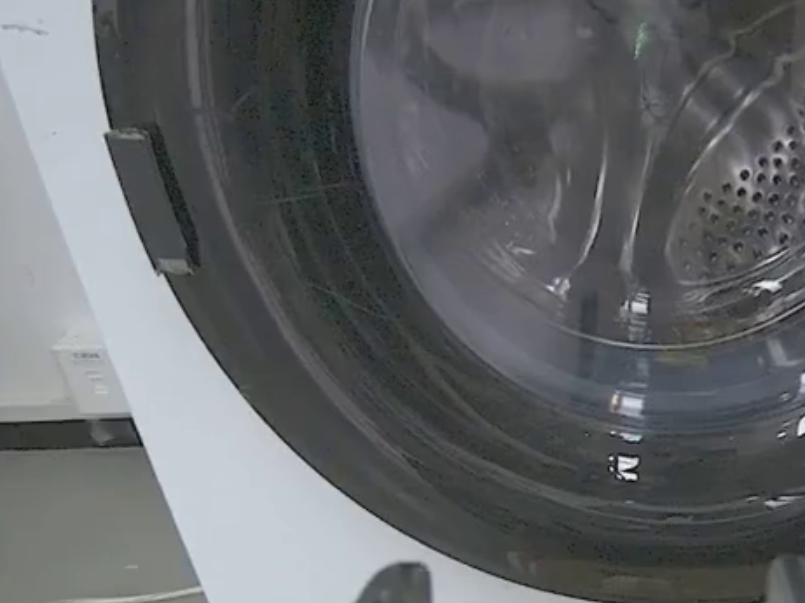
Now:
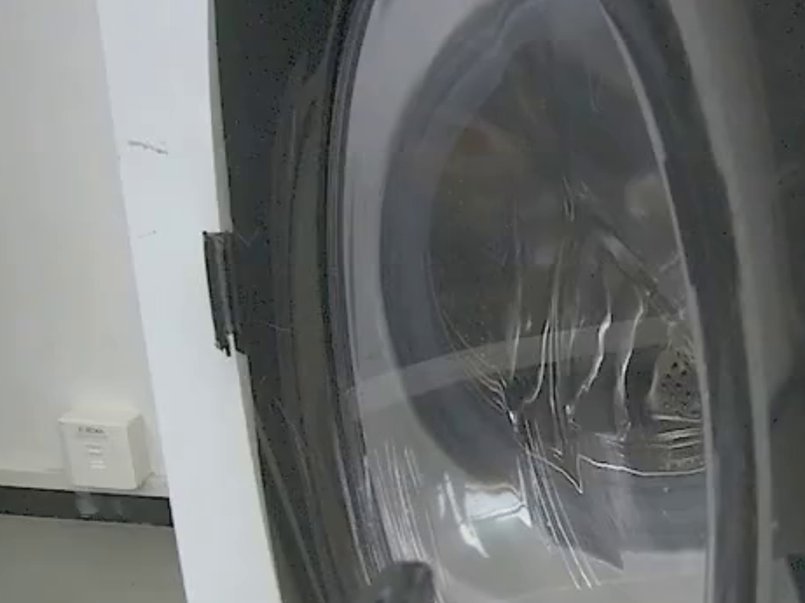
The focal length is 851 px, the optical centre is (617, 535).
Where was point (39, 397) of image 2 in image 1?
[26, 327]
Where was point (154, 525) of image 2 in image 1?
hidden
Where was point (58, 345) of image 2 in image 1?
[33, 268]
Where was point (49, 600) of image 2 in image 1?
[74, 537]
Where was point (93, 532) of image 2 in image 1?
[108, 460]
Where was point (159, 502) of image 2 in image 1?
hidden
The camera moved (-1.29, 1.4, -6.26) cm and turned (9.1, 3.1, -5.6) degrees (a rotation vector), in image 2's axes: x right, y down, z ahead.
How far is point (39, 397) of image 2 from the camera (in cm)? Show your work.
In image 1: (26, 327)
Lens distortion: small
Corrected for the turn = (26, 327) rotated by (-9.1, -3.1, 5.6) degrees = (-8, 402)
Shift in x = -8 - 39 = -47 px
Pixels from centre = -8 - 617 = -625 px
Depth = (focal length × move right - pixels from centre × move ahead) / shift = (851 × (-1.29) - (-625) × (-6.26)) / (-47) = (-1097.79 - 3912.5) / (-47) = -5010.29 / (-47) = 106.6 cm
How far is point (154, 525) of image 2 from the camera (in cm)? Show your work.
In image 1: hidden, so can't triangulate
Depth ≈ 116.7 cm
